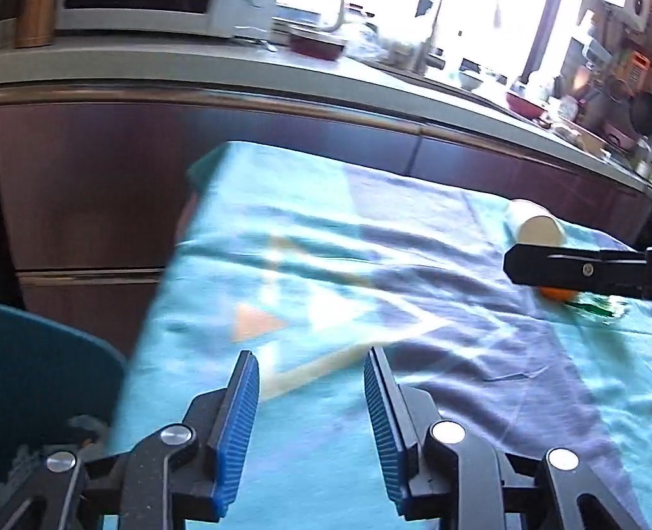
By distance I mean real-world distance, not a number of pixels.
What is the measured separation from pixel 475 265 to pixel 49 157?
56.8 centimetres

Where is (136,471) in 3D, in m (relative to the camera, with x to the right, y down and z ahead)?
(-0.038, 0.042, 0.064)

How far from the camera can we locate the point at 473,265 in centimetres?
34.3

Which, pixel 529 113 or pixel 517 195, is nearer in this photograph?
pixel 517 195

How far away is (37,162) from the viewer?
445mm

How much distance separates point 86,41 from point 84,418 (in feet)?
1.736

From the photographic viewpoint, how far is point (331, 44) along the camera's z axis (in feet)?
2.433

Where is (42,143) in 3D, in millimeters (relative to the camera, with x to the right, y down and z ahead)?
(-401, -172, 431)

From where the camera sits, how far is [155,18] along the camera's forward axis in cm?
53.3

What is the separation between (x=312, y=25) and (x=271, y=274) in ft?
2.831

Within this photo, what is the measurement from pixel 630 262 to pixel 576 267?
0.088 feet

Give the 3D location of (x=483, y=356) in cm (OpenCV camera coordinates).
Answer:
(10.5, 6.1, 24.1)

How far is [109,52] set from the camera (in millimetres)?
403

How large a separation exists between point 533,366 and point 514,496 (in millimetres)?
219

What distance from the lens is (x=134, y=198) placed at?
54.9cm

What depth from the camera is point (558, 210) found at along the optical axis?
105.6 cm

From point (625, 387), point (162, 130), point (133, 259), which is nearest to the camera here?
point (625, 387)

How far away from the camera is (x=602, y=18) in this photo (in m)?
1.302

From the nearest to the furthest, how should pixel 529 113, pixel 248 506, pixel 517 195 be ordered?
1. pixel 248 506
2. pixel 517 195
3. pixel 529 113

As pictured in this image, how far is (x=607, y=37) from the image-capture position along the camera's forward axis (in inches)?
54.69

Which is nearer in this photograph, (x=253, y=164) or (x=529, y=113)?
(x=253, y=164)

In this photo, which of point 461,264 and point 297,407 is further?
point 461,264

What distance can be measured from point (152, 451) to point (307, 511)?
9.3 cm
